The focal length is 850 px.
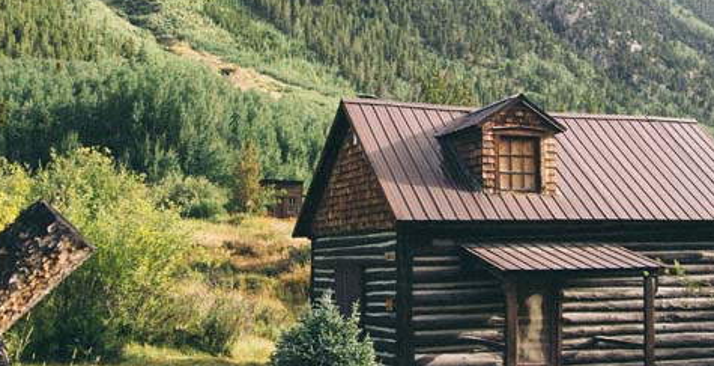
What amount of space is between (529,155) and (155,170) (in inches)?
1546

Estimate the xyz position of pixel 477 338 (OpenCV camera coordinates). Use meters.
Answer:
(2.16, 2.77, 15.05)

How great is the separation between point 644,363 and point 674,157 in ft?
18.0

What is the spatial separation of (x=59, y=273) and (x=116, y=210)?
17.1m

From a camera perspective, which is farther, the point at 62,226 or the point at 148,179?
the point at 148,179

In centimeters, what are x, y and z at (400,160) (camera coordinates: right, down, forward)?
(84, -42, 1622)

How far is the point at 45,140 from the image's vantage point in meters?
55.8

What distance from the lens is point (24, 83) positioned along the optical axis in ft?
201

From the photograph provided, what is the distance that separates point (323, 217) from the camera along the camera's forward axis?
18822mm

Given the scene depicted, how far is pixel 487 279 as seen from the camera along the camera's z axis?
602 inches

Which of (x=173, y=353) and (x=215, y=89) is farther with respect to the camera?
(x=215, y=89)

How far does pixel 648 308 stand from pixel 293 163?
4586 cm

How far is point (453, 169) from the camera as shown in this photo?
53.7ft

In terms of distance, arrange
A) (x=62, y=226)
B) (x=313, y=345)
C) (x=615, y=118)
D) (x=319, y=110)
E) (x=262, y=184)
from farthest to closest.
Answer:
(x=319, y=110), (x=262, y=184), (x=615, y=118), (x=313, y=345), (x=62, y=226)

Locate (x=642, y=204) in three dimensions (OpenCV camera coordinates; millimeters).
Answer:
(5608, 404, 16335)

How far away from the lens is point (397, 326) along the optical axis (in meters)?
15.0

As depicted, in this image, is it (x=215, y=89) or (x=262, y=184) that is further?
(x=215, y=89)

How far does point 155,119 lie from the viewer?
56.1 meters

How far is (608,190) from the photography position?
1666cm

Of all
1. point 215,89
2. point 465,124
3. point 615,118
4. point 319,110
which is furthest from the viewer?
point 319,110

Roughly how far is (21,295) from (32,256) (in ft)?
0.51

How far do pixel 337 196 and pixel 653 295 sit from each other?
6.83 m

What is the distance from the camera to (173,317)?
21115 mm
